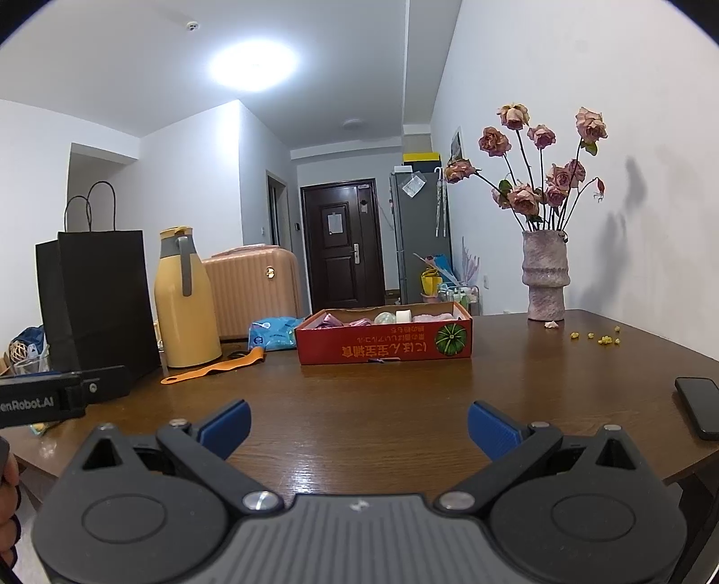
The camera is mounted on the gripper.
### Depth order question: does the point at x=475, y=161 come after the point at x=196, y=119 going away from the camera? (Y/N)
N.

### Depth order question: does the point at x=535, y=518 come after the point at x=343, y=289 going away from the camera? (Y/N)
N.

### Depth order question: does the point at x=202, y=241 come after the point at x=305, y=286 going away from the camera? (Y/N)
N.

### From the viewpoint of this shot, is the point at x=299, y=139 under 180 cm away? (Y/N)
N.

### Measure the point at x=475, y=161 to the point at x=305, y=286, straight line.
366 cm.

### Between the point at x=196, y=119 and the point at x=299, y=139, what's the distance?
173 cm.

